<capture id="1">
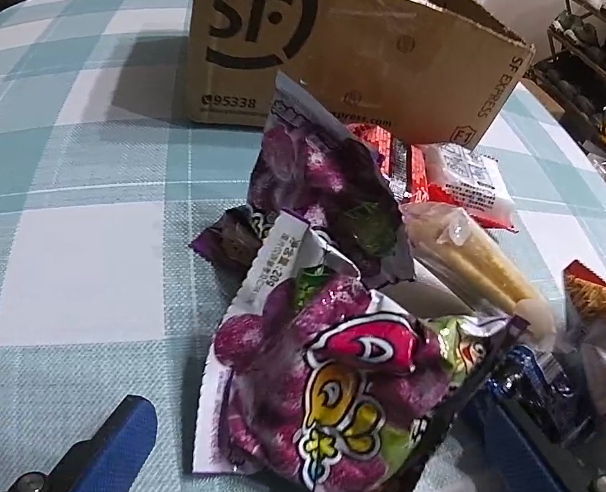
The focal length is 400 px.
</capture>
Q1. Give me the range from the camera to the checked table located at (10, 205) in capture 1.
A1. ~19.6 cm

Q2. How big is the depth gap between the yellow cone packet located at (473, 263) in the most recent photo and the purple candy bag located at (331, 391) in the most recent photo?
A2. ~2.5 cm

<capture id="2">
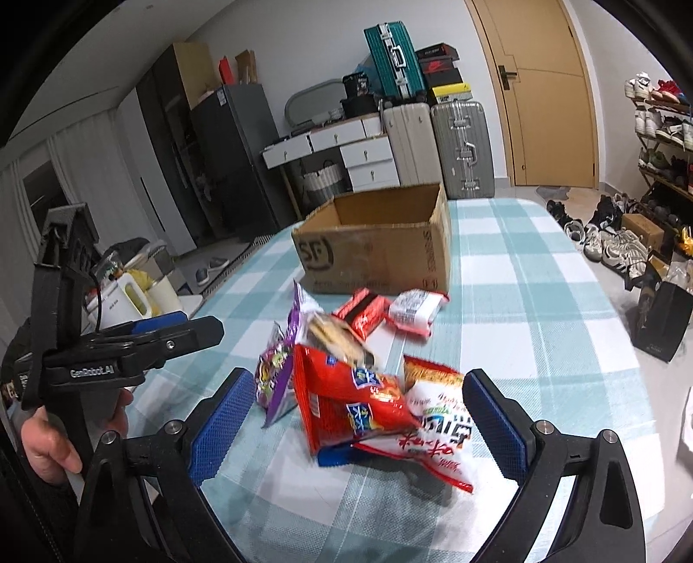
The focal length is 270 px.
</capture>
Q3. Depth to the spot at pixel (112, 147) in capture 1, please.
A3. ~24.4 cm

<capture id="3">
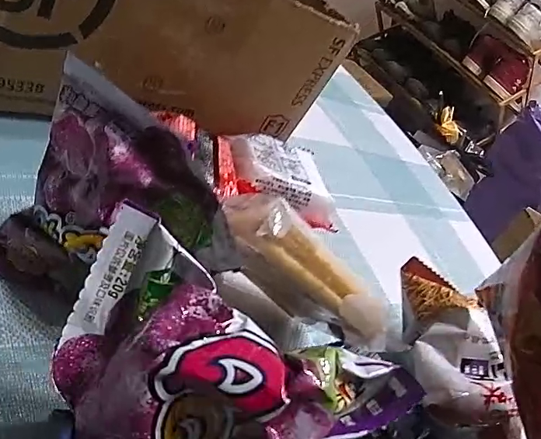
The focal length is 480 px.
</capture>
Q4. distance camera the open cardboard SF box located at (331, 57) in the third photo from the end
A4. ~24.0 cm

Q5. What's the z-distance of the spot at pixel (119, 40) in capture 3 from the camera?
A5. ~25.4 cm

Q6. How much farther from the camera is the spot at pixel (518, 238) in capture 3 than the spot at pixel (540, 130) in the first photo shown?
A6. 112.3 cm

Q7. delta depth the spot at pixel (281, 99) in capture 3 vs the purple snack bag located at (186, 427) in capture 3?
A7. ~24.3 cm

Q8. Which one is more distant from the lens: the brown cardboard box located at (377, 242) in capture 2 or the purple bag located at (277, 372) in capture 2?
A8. The brown cardboard box

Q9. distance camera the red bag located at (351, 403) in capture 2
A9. ~17.1 cm

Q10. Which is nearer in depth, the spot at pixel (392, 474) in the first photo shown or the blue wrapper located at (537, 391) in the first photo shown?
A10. The spot at pixel (392, 474) in the first photo shown

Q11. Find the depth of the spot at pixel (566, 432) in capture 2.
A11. ~15.9 cm

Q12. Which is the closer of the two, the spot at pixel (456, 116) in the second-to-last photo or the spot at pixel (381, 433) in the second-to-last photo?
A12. The spot at pixel (381, 433) in the second-to-last photo

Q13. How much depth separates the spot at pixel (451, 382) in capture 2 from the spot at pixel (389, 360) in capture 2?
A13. ~10.3 cm

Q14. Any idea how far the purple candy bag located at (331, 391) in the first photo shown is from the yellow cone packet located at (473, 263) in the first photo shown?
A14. ~7.7 cm

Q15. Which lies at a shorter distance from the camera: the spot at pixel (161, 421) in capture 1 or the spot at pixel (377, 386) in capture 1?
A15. The spot at pixel (377, 386) in capture 1

